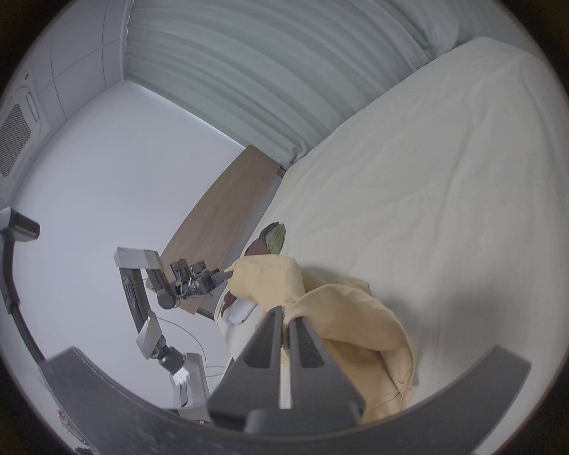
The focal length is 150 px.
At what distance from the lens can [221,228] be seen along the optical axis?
43.18 inches

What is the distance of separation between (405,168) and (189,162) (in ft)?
4.819

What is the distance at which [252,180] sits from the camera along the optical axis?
1321 millimetres

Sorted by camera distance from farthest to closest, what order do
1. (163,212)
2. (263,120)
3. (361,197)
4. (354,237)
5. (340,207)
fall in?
(263,120)
(163,212)
(340,207)
(361,197)
(354,237)

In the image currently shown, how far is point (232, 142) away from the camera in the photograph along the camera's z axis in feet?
4.605

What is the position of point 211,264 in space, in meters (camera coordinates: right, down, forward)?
(-0.506, 0.256, 0.999)

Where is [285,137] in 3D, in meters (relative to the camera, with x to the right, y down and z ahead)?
(0.017, -0.794, 1.237)

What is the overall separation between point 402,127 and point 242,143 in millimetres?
1404

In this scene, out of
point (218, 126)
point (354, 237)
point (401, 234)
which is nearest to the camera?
point (401, 234)

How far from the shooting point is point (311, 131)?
3.690ft

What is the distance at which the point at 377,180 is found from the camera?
350mm

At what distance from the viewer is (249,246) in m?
0.798

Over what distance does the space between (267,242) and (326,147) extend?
0.706 meters

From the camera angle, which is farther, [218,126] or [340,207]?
[218,126]

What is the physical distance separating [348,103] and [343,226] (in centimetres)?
99.1

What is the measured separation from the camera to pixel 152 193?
0.959 meters

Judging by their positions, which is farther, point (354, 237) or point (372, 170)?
point (372, 170)

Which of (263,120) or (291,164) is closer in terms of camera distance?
(263,120)

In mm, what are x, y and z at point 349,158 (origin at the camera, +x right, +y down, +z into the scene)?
(262, -279, 554)

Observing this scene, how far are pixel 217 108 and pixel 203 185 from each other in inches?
28.95

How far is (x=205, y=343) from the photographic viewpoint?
872 mm

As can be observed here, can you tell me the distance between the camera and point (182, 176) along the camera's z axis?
3.620ft

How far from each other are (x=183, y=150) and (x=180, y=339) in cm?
154.9
